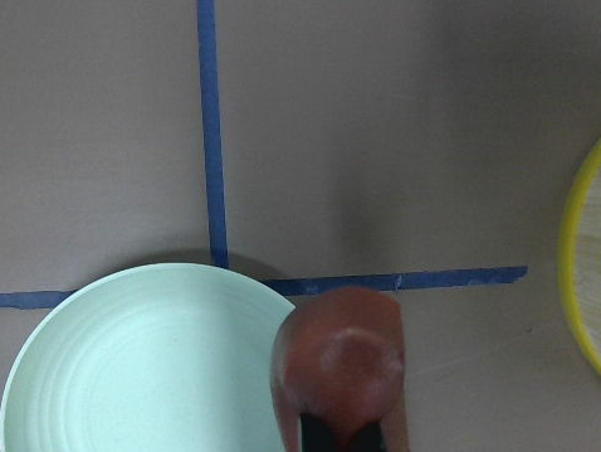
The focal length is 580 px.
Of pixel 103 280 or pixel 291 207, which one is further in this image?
pixel 291 207

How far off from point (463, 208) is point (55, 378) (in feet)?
0.86

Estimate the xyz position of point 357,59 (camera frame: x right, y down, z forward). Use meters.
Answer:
(0.033, -0.097, 0.345)

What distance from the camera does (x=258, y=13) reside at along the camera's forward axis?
0.34 metres

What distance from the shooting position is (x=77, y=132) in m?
0.34

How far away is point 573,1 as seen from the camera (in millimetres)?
348

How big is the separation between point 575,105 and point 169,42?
0.24m

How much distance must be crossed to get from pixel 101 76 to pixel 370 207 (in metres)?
0.17

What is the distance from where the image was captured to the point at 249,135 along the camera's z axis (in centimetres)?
34.5

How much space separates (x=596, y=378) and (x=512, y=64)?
7.94 inches

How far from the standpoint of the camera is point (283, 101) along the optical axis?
34.4 cm

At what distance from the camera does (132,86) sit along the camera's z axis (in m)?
0.34

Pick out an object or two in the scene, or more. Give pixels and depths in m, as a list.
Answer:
- pale green plate (125,395): 0.347 m
- bun (340,356): 0.154 m

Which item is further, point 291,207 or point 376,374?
point 291,207

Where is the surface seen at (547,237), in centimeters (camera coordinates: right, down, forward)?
(15.1, 0.7, 35.9)

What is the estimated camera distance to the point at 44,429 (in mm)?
338

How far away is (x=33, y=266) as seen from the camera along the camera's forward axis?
34.4 centimetres

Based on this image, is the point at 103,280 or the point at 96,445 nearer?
the point at 103,280
